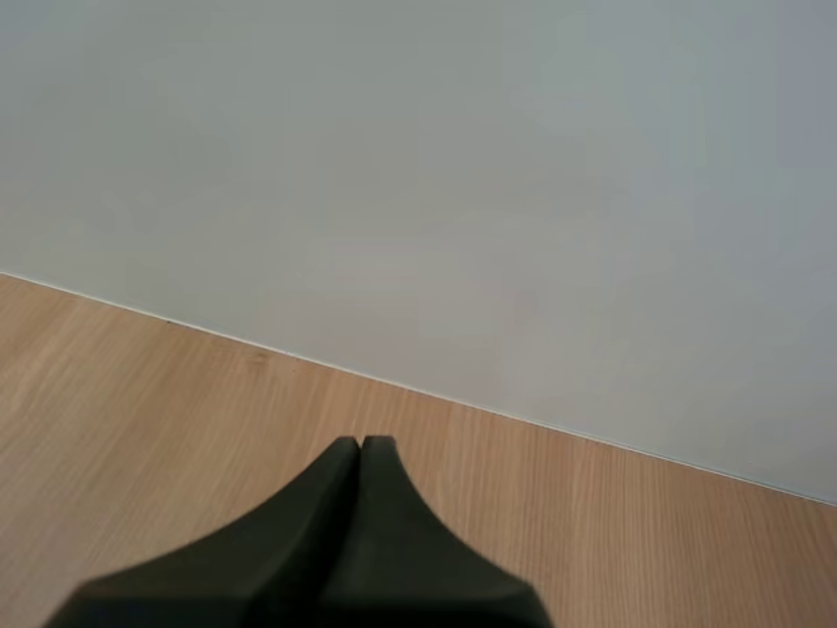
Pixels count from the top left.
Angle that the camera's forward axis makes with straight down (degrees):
41
